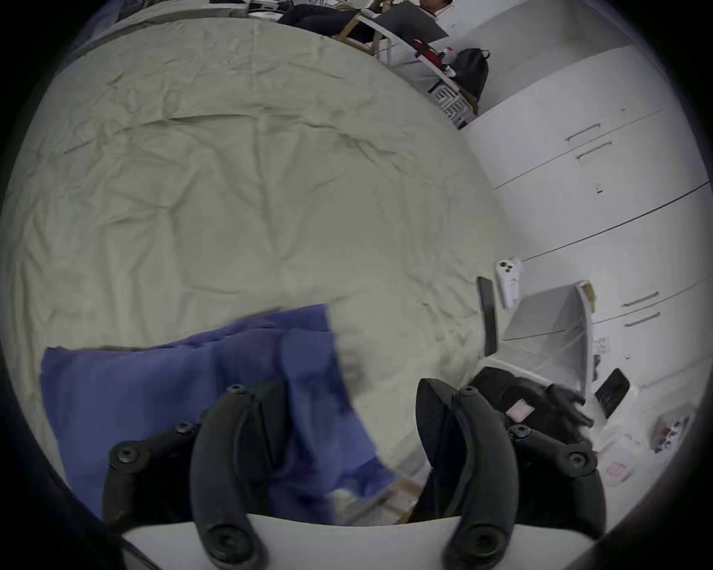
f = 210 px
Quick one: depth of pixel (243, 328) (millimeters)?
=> 137 mm.
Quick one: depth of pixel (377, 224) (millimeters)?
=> 254 mm.
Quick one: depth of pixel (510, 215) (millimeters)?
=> 954 mm.
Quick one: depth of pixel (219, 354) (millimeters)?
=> 109 mm.
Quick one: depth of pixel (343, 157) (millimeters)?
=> 251 mm.
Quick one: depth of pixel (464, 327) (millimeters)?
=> 321 mm.
